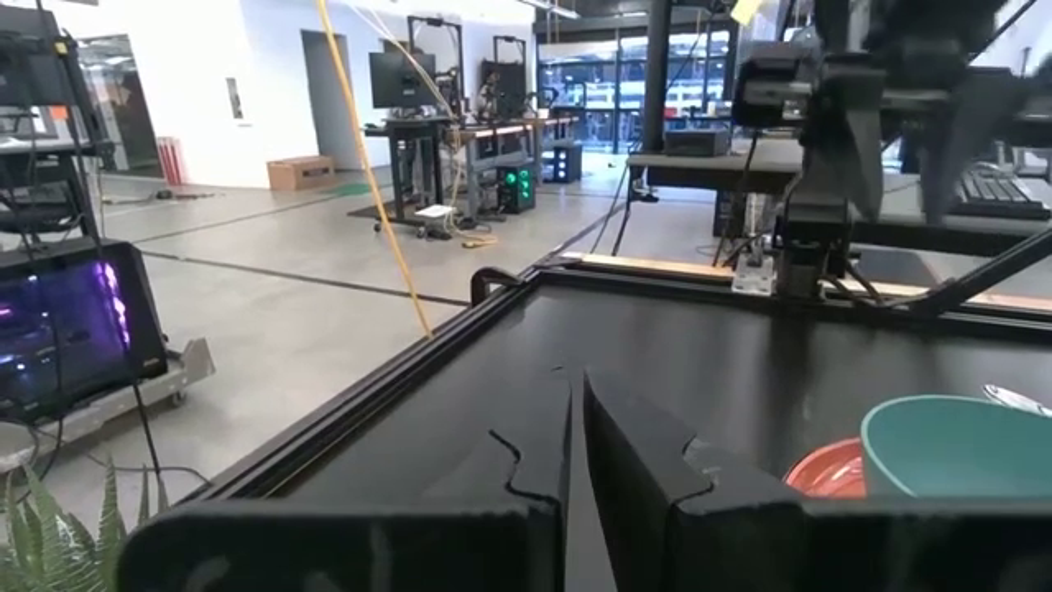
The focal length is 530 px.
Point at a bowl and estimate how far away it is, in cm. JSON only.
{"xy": [950, 446], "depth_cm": 35.9}
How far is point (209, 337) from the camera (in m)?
2.90
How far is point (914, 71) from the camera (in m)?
0.29
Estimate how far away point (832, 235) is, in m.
0.66
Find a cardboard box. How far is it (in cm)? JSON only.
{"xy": [308, 171], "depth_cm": 639.7}
